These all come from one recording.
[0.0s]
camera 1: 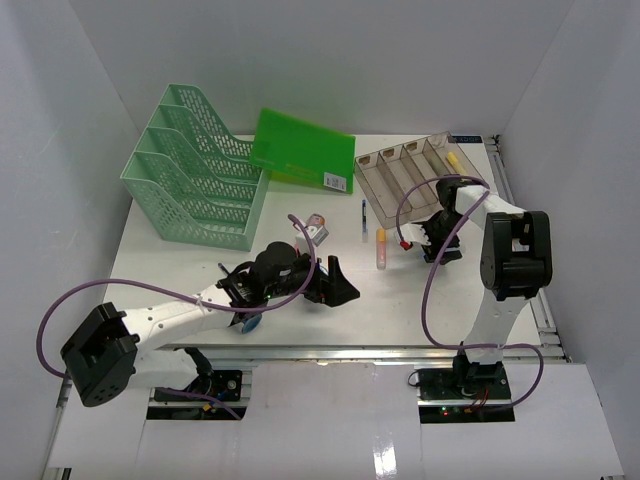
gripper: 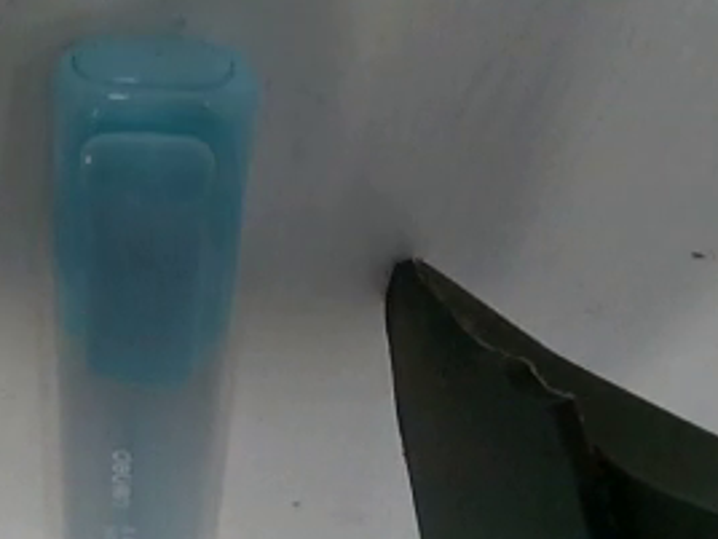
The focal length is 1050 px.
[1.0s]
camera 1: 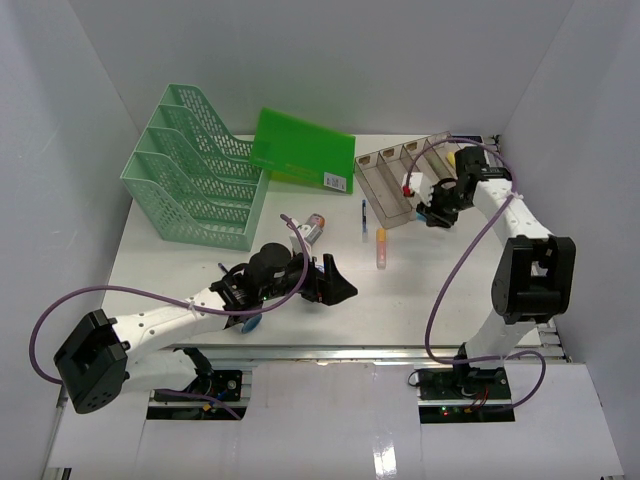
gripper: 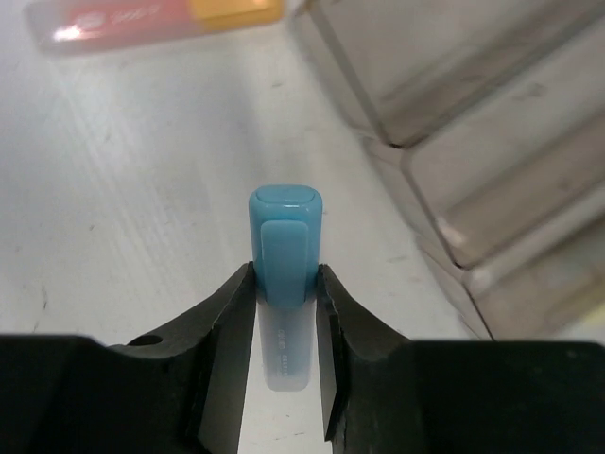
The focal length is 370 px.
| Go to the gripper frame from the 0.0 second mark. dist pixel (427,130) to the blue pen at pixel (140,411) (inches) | 2.3 |
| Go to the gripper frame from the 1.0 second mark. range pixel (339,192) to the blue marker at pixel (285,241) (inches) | 4.7 |
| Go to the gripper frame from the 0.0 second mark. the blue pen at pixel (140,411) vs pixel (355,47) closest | pixel (355,47) |
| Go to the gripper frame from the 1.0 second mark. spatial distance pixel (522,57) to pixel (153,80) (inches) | 8.8 |
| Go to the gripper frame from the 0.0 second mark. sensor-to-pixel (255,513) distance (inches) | 7.5 |
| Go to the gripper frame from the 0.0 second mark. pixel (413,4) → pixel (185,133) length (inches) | 1.2 |
